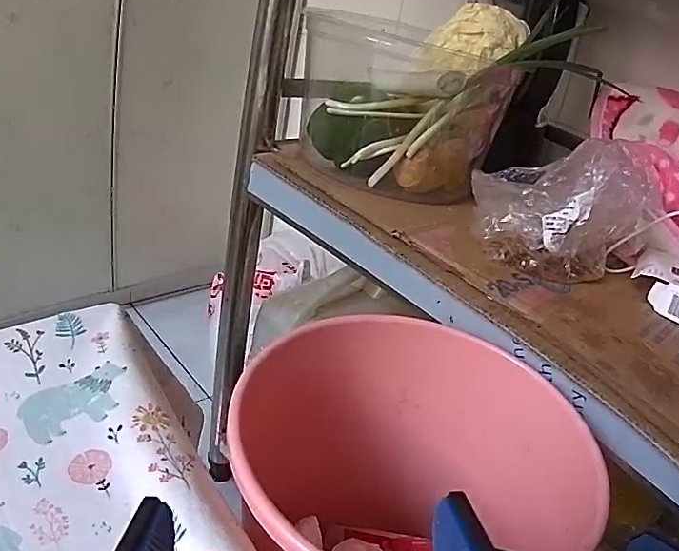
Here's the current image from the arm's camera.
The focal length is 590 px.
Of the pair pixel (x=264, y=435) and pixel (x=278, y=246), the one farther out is pixel (x=278, y=246).
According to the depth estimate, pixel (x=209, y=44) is 39.2 inches from the camera.
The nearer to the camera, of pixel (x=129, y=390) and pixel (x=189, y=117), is pixel (x=129, y=390).
